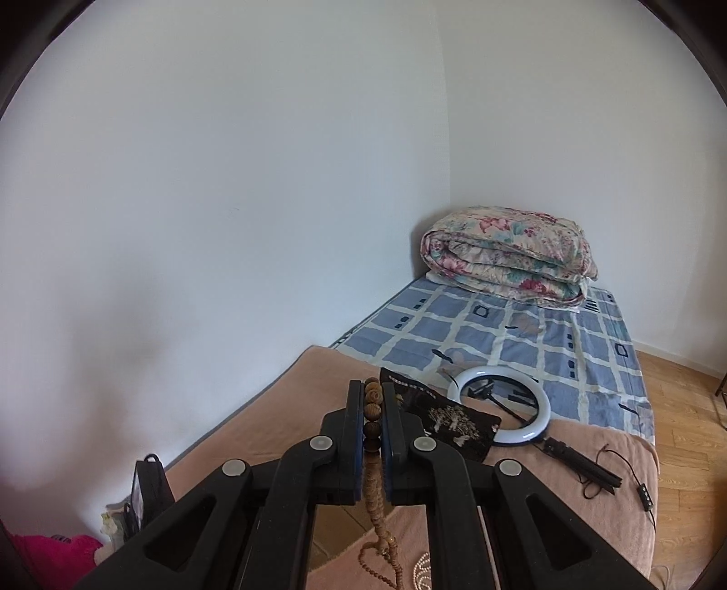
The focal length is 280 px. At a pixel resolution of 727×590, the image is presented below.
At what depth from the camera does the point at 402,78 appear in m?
0.773

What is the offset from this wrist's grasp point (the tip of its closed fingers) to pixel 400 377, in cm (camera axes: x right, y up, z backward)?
(6.3, -7.6, -34.9)

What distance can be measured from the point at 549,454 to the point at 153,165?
0.892 m

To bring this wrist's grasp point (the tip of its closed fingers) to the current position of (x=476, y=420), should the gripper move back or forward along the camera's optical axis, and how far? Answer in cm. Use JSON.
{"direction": "forward", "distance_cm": 26.5}

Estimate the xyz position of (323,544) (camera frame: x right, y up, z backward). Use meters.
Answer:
(-0.063, -0.362, -0.325)

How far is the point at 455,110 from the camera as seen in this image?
115.5cm

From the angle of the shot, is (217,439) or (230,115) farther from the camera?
(217,439)

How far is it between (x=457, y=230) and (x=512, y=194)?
55.6 cm

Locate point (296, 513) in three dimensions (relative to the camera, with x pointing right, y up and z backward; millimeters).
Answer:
(-15, -45, -50)

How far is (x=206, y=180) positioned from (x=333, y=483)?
52.2 cm

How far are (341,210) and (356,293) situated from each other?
282mm

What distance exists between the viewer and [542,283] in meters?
0.933

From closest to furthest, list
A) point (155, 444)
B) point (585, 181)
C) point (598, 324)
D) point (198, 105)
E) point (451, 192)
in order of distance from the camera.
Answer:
point (198, 105) < point (155, 444) < point (598, 324) < point (585, 181) < point (451, 192)

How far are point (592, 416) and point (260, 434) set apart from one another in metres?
0.781

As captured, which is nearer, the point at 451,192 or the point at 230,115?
the point at 230,115

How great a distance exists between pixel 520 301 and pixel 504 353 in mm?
377

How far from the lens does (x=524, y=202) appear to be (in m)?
1.203

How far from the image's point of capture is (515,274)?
0.985m

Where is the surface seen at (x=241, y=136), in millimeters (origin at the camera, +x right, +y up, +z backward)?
(-237, 344, -426)

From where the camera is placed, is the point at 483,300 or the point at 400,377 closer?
the point at 400,377

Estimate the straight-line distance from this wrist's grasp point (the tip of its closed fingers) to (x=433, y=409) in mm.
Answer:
358

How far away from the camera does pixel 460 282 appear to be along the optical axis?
1116 millimetres

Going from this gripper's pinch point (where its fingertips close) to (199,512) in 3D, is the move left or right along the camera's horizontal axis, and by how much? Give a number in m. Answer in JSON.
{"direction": "left", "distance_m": 0.042}

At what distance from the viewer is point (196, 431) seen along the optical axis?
511mm

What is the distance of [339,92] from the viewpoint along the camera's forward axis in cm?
57.9

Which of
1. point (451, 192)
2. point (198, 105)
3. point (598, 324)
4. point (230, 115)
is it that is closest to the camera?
point (198, 105)

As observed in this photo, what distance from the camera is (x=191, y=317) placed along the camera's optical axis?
0.464 m
